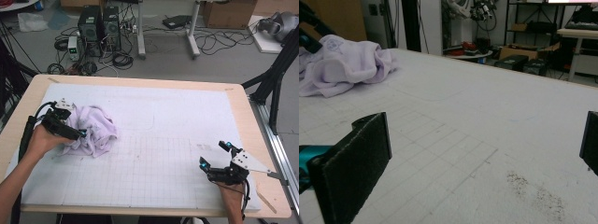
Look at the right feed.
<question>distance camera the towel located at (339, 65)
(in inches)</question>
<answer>~14 in.</answer>
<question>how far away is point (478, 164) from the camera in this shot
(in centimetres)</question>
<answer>~19 cm.</answer>
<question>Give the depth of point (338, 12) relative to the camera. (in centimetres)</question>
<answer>~133 cm.</answer>
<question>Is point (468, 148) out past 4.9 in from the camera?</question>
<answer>Yes.</answer>
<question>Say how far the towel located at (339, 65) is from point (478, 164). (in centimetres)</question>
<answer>~30 cm.</answer>
